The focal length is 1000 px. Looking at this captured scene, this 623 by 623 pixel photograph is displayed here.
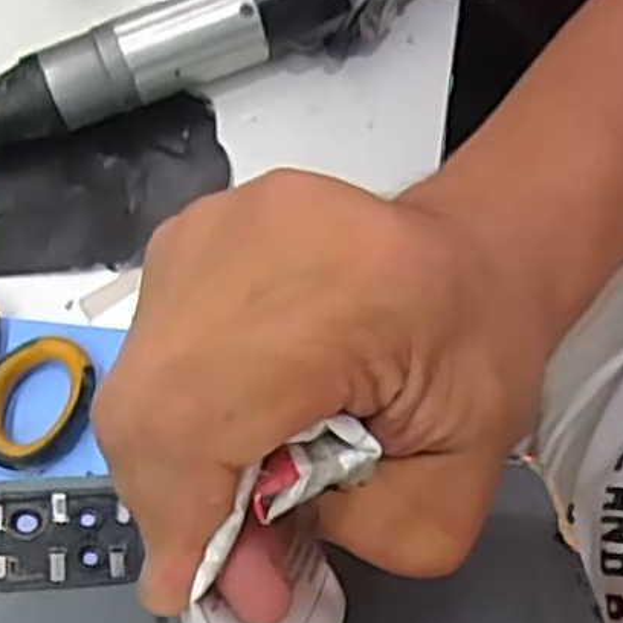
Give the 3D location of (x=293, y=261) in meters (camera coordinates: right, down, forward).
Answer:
(-0.003, -0.009, 0.184)

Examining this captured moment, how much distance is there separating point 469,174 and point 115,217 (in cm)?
16.1

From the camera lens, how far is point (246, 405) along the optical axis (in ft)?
0.549

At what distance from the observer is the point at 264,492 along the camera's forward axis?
0.175 m

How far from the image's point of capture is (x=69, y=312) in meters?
0.370

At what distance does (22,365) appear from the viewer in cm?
34.1

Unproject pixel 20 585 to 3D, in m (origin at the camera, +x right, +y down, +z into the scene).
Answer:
(-0.071, 0.067, 0.236)

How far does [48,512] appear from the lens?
253 mm

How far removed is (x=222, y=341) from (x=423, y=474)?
5.1 centimetres

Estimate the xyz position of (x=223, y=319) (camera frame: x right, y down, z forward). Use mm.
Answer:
(-16, 2, 183)

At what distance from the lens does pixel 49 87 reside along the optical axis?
36.9cm

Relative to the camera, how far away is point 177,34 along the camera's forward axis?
37.6 cm

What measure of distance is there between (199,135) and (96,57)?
49 mm

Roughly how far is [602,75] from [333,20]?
0.130m

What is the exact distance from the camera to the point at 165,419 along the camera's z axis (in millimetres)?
168

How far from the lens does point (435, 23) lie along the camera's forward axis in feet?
1.349
